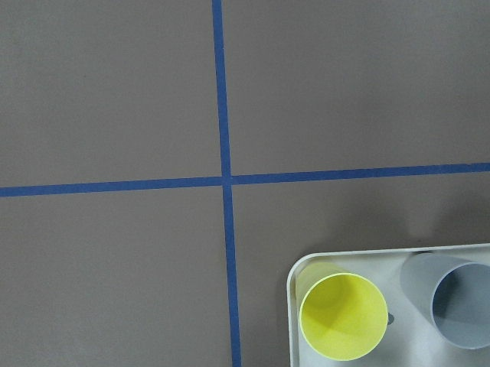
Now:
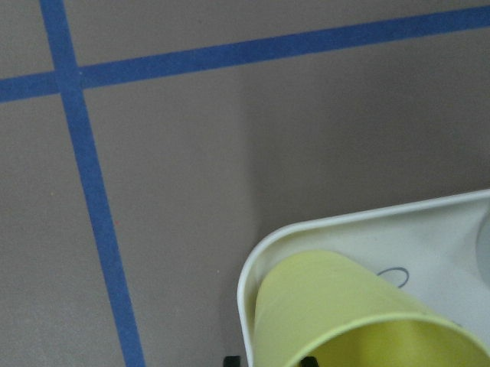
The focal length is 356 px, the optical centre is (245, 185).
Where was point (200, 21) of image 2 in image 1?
[283, 162]
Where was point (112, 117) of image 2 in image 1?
[241, 197]
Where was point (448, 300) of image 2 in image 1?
[385, 300]
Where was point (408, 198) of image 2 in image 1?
[368, 248]
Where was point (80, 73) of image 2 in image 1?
[232, 178]
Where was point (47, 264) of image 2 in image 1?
[203, 257]
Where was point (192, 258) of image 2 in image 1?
[266, 263]
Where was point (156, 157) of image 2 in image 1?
[257, 216]
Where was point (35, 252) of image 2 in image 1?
[199, 252]
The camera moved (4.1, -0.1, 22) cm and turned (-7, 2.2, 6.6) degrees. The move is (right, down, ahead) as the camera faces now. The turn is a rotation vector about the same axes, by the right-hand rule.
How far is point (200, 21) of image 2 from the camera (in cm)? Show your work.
In image 1: (283, 162)
Lens distortion: small
Corrected for the turn = (283, 162) rotated by (7, -2.2, -6.6) degrees = (264, 114)
Disparity in y = 114 - 21 = 93 px
Pixels from centre = 114 - 185 = -71 px
Depth = (focal length * move down - pixels from centre * move ahead) / disparity = (356 * (-0.1) - (-71) * 22) / 93 = (-35.6 - (-1562)) / 93 = 1526.4 / 93 = 16.4 cm
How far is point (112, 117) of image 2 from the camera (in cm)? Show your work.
In image 1: (241, 197)
Lens distortion: small
Corrected for the turn = (241, 197) rotated by (7, -2.2, -6.6) degrees = (226, 155)
Disparity in x = 226 - 112 = 114 px
Pixels from centre = 226 - 245 = -19 px
Depth = (focal length * move right - pixels from centre * move ahead) / disparity = (356 * 4.1 - (-19) * 22) / 114 = (1459.6 - (-418)) / 114 = 1877.6 / 114 = 16.5 cm
